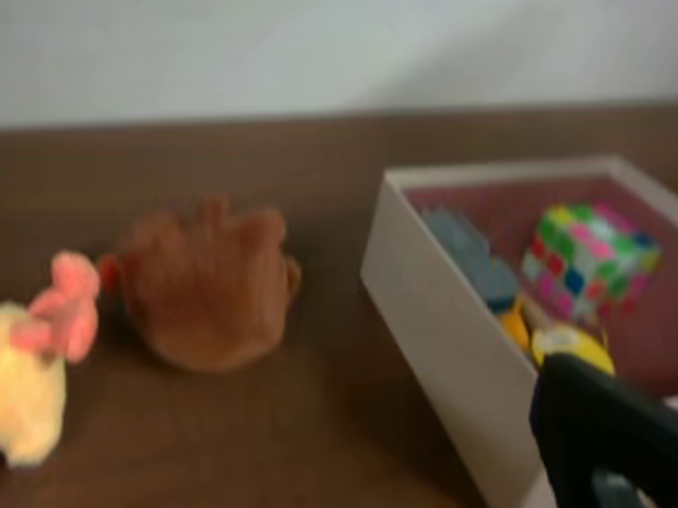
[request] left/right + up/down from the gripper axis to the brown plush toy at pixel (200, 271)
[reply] 2.9 cm to the left and 13.0 cm down
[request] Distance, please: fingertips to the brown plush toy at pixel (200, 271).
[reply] 25.2 cm
